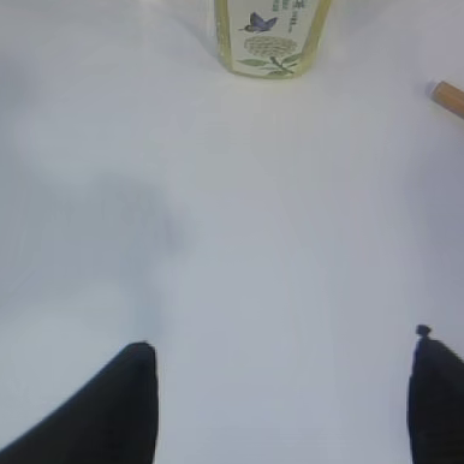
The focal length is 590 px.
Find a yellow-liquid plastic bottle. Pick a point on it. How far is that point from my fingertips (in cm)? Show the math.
Where the fingertips would meet: pixel (284, 384), depth ≈ 12.0 cm
Yellow-liquid plastic bottle: pixel (274, 1), depth ≈ 27.3 cm
Forward = object depth − fingertip depth = 27.3 − 12.0 = 15.3 cm
Right of the fingertips ≈ -0.2 cm
Down from the fingertips ≈ -13.6 cm
Straight-line distance = √(forward² + right² + down²) = √(15.3² + (-0.2)² + (-13.6)²) = 20.5 cm
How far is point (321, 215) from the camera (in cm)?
35.9
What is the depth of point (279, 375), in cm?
34.5
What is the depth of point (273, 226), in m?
0.356
